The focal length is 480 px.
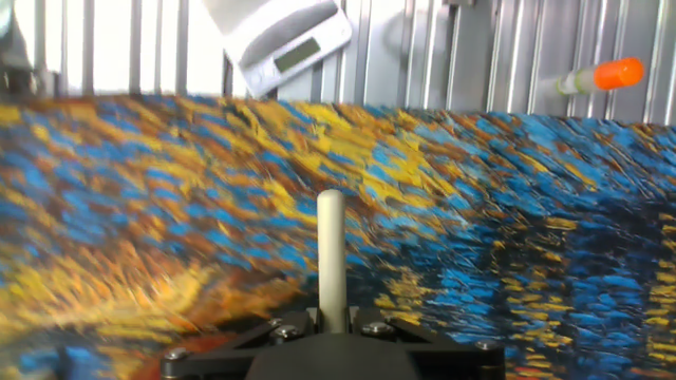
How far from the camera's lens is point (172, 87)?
0.412 m

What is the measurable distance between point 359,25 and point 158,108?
188 millimetres

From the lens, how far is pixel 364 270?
1.456ft

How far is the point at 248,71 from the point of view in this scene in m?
0.409

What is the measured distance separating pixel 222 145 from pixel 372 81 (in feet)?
0.474

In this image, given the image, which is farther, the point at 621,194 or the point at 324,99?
the point at 621,194

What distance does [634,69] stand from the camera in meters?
0.329

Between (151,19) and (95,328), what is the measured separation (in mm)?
275

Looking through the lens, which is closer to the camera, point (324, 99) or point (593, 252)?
point (324, 99)

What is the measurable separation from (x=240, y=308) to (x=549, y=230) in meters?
0.299

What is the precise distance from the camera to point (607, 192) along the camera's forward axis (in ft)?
1.490

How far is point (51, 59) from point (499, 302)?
453 millimetres

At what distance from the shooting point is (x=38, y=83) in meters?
0.398

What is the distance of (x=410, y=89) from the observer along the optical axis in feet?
1.413

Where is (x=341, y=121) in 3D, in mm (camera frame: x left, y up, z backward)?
(0, 57, -426)

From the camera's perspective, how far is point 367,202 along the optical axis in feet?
1.432

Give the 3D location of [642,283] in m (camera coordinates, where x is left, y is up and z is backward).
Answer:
(-0.294, -0.096, -0.467)

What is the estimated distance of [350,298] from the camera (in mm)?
446

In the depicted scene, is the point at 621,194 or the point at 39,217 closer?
the point at 39,217

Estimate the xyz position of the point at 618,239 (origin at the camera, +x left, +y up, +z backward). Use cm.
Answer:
(-26.6, -5.2, -46.0)

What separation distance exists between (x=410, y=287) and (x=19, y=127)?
0.369m
